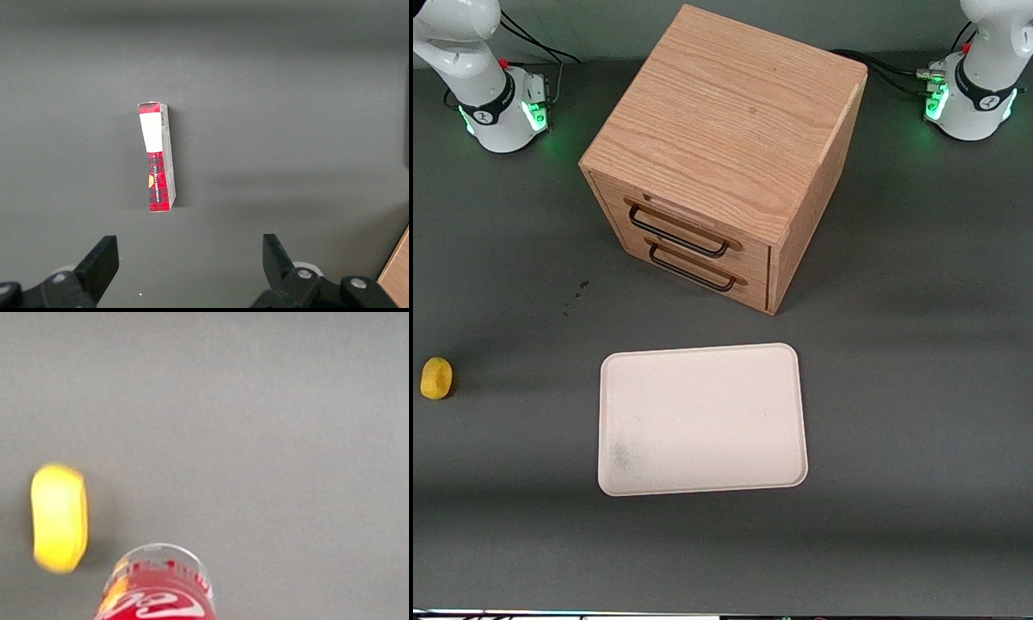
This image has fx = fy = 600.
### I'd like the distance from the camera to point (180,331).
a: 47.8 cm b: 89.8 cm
a

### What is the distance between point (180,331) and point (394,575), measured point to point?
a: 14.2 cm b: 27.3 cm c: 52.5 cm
b

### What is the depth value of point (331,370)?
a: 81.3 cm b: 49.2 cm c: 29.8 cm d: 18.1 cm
b

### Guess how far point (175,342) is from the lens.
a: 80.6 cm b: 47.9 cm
b

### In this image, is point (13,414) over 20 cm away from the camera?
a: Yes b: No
a

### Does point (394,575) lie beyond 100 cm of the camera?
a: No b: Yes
a

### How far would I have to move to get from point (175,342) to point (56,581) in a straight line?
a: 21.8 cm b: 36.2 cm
a

